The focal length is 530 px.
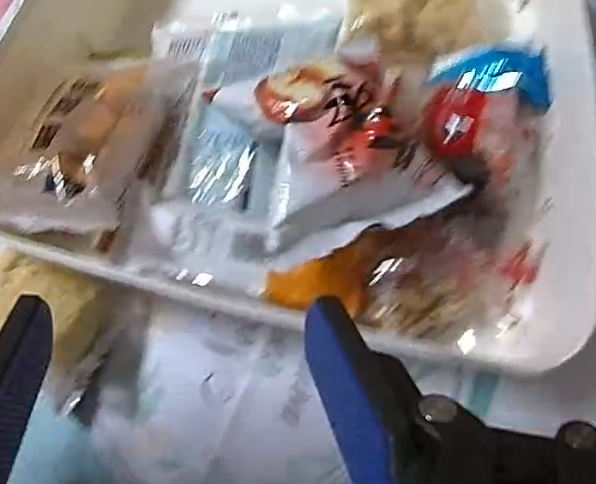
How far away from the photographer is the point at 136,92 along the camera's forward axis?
0.26 meters

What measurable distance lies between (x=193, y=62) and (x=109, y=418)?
208 mm

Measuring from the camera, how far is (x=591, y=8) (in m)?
0.29

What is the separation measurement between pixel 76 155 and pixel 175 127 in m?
0.06

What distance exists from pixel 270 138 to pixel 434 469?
0.681 feet

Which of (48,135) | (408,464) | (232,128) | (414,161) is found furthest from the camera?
(232,128)

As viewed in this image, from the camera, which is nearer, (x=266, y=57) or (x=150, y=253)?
(x=150, y=253)

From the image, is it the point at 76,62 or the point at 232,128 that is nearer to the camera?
the point at 232,128

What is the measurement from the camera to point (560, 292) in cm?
19.6

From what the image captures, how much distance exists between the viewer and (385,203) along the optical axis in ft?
0.70

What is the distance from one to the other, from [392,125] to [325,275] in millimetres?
69

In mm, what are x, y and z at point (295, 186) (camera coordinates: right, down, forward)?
(-1, -22, 208)

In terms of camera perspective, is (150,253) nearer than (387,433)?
No

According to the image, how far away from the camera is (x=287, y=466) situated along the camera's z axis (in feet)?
0.80

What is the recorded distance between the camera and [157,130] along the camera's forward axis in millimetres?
269

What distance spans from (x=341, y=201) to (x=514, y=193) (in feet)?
0.35

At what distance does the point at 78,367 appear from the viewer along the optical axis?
24.5 cm

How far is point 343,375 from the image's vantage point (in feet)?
0.34

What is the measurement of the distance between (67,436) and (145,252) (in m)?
0.12

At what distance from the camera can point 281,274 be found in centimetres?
23.5

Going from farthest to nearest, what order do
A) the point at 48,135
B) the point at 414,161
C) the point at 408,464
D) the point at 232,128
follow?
the point at 232,128 → the point at 48,135 → the point at 414,161 → the point at 408,464

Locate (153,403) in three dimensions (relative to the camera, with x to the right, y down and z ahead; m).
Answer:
(-0.072, 0.087, 0.263)

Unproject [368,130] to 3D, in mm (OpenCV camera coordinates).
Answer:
(29, -44, 208)
